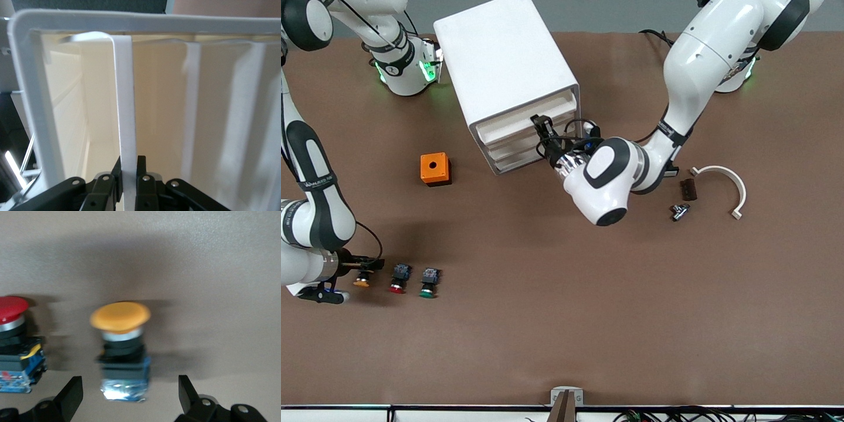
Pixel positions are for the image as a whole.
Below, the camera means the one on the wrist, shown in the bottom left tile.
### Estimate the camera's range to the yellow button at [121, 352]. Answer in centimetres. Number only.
12.7

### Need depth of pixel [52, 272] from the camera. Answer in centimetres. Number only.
13.3

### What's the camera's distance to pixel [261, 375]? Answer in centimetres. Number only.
15.8

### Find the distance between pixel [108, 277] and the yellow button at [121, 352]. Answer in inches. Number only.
2.3

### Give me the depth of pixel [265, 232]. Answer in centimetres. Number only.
11.4

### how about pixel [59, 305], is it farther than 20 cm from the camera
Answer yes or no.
No.

